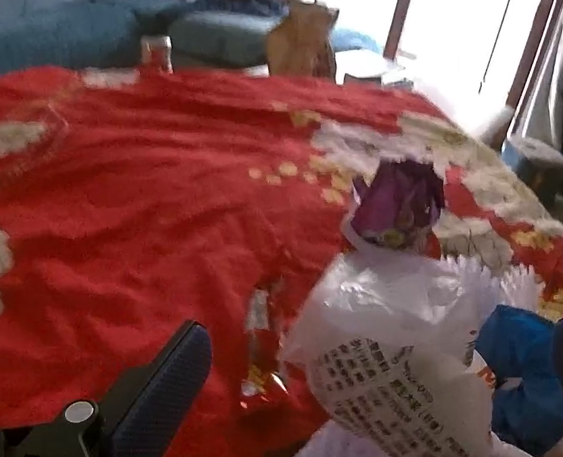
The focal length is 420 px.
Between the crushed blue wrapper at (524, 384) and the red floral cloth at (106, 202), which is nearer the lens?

Should be the crushed blue wrapper.

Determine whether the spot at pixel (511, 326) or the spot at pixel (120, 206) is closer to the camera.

The spot at pixel (511, 326) is closest.

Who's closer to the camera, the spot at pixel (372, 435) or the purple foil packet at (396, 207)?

The closer one is the spot at pixel (372, 435).

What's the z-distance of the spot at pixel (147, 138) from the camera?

Roughly 42.6 cm.

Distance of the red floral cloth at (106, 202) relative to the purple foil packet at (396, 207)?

Roughly 26.6 cm in a straight line.

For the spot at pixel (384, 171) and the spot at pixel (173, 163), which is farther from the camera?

It would be the spot at pixel (173, 163).

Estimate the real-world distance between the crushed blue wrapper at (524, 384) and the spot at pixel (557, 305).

Approximately 18.0 cm.

